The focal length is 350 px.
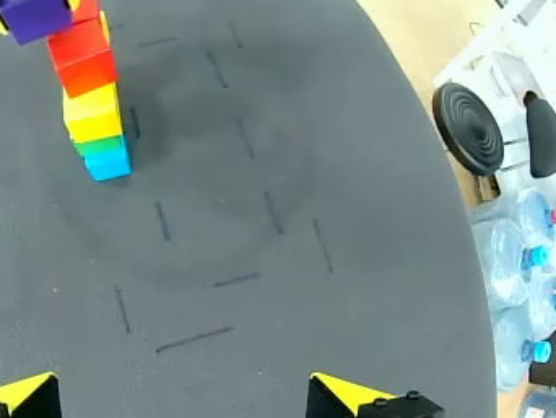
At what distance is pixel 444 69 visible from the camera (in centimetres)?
151.8

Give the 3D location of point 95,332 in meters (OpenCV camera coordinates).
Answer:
(-0.129, 0.088, 0.209)

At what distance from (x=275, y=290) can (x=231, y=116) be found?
0.147 meters

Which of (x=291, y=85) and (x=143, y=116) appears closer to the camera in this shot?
(x=143, y=116)

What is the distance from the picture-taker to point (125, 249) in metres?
0.231

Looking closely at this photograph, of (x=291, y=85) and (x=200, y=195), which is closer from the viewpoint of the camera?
(x=200, y=195)

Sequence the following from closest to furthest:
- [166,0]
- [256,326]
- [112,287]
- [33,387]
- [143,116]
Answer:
[33,387], [112,287], [256,326], [143,116], [166,0]

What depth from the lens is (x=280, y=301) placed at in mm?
252

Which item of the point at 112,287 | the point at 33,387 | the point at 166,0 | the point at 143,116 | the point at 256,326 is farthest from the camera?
the point at 166,0

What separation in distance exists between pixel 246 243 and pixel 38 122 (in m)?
0.208

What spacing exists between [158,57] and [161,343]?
0.249m

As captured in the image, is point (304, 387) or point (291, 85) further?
point (291, 85)

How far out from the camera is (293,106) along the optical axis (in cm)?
30.2

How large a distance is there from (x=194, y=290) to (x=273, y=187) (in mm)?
101

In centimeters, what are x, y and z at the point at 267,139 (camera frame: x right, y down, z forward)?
(-0.7, -5.9, 28.6)

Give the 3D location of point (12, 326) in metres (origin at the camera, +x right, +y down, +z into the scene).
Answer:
(-0.197, 0.085, 0.190)

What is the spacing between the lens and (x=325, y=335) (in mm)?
254

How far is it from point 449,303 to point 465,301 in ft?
0.083

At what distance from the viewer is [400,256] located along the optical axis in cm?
29.1

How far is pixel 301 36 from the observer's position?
13.12 inches

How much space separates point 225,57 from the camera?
0.987ft

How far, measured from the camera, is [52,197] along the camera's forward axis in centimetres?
22.6

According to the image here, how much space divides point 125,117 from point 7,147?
0.362ft
